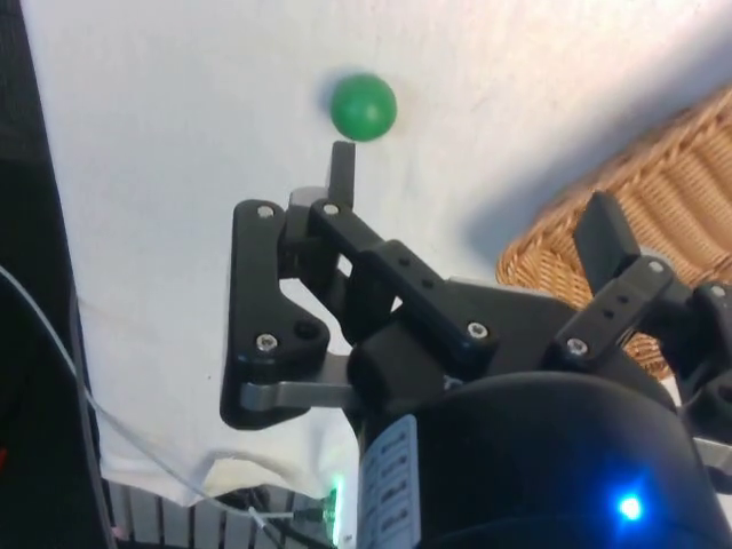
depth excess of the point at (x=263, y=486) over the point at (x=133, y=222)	26.6 centimeters
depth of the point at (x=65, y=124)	50.8 centimeters
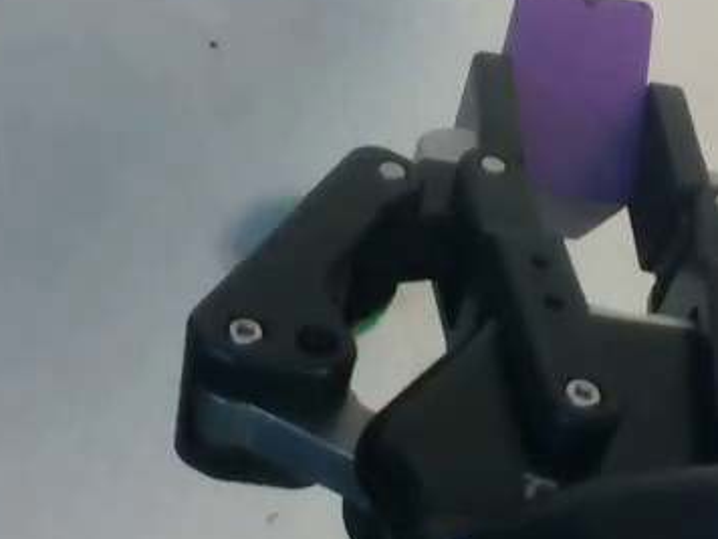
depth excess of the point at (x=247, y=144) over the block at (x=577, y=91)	17.1 centimeters
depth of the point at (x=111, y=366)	45.9 centimeters
